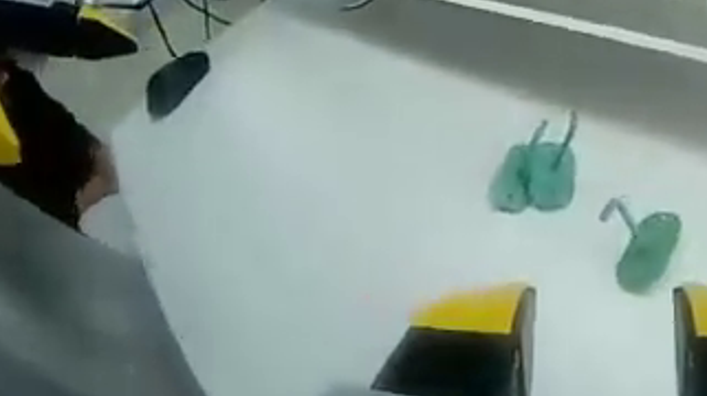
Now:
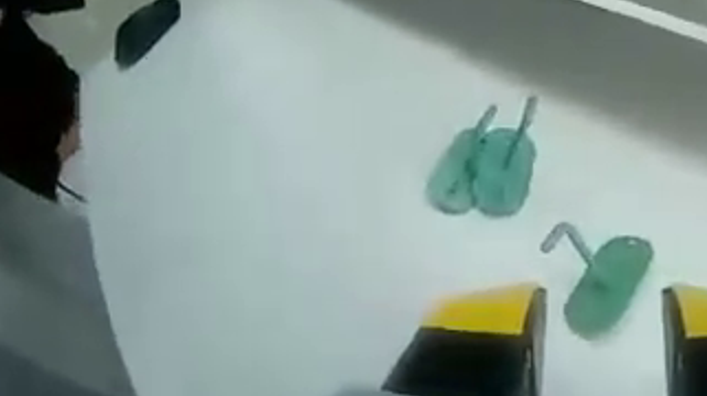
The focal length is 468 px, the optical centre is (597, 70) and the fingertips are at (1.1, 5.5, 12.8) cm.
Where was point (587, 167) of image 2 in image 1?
[622, 170]
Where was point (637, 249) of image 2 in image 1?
[669, 223]
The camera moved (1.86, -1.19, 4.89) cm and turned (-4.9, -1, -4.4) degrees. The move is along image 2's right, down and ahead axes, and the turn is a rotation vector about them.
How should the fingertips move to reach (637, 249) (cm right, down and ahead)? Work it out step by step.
Match in image 1: (669, 223)
Lens distortion: small
Without the rotation = (669, 223) rotated by (4.9, 1, 4.4) degrees = (665, 185)
Disparity in y = 185 − 249 = -64 px
Pixels from centre = 185 − 70 = 115 px
Depth = (focal length × move down − pixels from centre × move ahead) / disparity = (468 × (-1.19) − 115 × 4.89) / (-64) = (-556.92 − 562.35) / (-64) = -1119.27 / (-64) = 17.5 cm
Right of the camera ≈ 1.6 cm
Down from the camera ≈ 7.1 cm
Offset = (right, down, depth) − fingertips = (1.6, 7.1, 17.5) − (1.1, 5.5, 12.8) = (0.5, 1.6, 4.7) cm
If I closed now, would that point be between the fingertips? no
